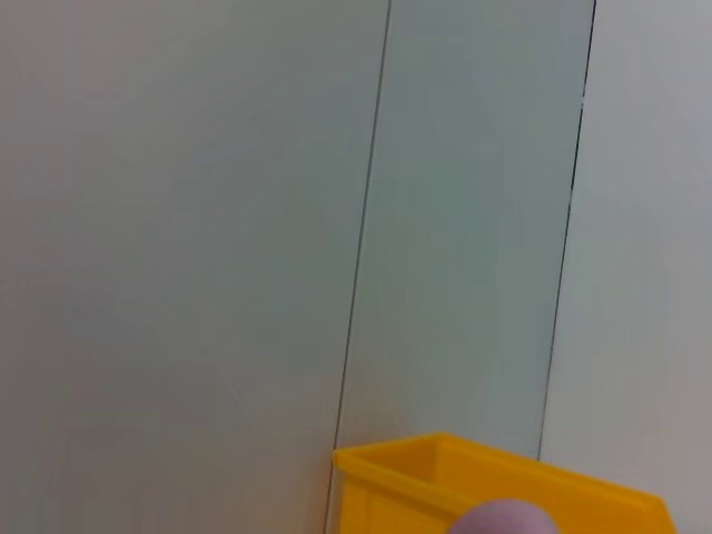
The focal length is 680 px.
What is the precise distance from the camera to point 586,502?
0.49 metres

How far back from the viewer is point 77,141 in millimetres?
335

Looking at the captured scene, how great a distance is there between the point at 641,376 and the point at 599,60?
14.82 inches

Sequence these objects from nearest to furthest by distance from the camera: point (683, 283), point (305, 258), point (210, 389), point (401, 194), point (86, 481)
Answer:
point (86, 481) → point (210, 389) → point (305, 258) → point (401, 194) → point (683, 283)

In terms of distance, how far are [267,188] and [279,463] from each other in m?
0.19

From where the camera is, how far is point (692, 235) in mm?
751

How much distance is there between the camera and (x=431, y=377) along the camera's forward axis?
61.4cm

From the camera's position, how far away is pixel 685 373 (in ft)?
2.45

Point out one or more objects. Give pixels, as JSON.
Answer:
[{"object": "peach", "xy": [506, 517]}]

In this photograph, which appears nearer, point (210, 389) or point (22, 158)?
point (22, 158)

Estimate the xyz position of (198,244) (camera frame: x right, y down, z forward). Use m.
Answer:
(-0.088, -0.015, 0.398)

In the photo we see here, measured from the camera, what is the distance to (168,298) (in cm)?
38.6

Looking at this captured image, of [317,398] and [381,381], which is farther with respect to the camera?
[381,381]

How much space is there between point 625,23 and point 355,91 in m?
0.48

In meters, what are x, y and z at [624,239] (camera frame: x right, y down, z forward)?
(0.321, -0.035, 0.791)

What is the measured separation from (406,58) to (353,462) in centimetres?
31.1

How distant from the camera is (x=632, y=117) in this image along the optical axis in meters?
0.80

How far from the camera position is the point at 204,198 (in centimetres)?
39.8
